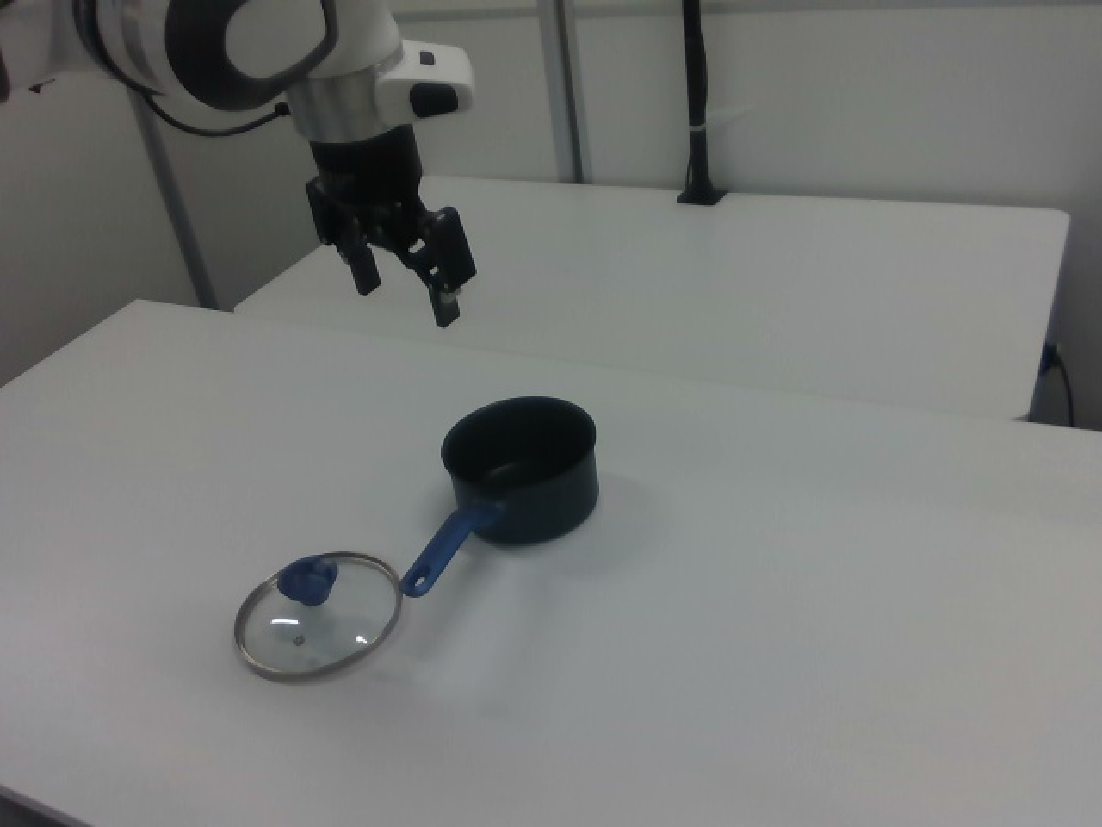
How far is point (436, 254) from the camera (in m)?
0.771
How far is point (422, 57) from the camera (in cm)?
72.5
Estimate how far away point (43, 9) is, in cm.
63.2
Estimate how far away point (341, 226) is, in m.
0.864
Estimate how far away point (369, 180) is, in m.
0.744
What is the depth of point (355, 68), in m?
0.688
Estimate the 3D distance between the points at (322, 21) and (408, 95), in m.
0.089
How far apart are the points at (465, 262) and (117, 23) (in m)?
0.283
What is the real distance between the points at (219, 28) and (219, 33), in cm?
0.3
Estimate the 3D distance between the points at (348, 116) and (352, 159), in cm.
3.6
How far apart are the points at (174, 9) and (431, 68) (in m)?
0.184
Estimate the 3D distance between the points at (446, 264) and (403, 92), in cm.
12.8
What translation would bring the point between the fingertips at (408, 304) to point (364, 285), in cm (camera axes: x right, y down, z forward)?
-3.9, -1.7, 1.3
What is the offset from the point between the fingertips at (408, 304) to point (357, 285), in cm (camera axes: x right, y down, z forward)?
-4.5, -1.7, 1.0
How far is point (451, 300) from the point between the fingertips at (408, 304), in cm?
6.1
